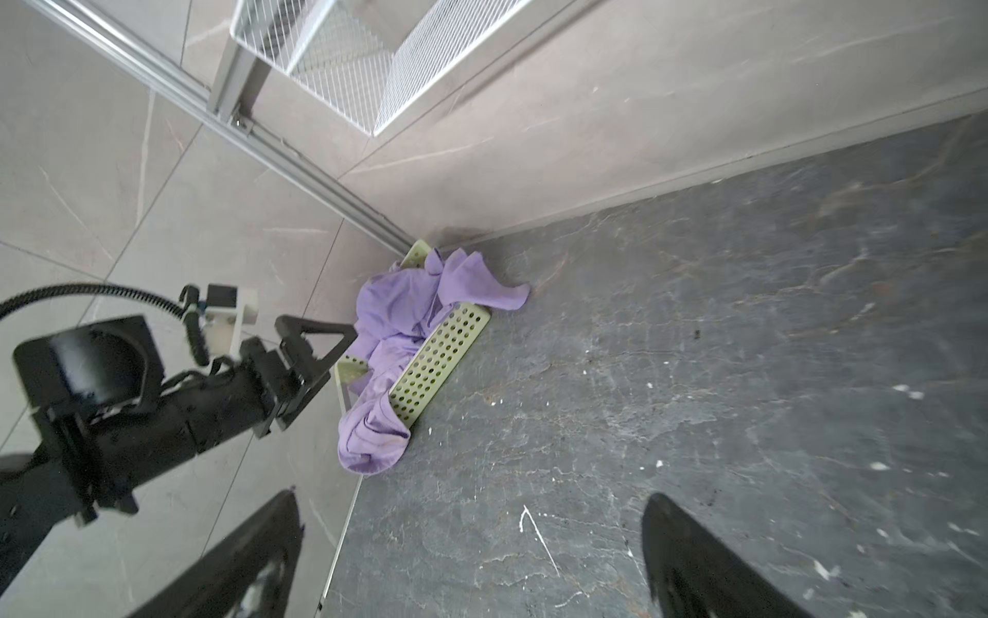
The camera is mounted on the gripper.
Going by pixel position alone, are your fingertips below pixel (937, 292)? yes
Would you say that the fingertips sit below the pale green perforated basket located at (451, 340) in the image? yes
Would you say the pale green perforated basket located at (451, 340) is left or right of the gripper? left
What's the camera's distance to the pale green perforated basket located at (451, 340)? 20.7 inches
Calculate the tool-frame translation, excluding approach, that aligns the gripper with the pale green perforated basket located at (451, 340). left: 1.1 inches / down: 7.4 inches
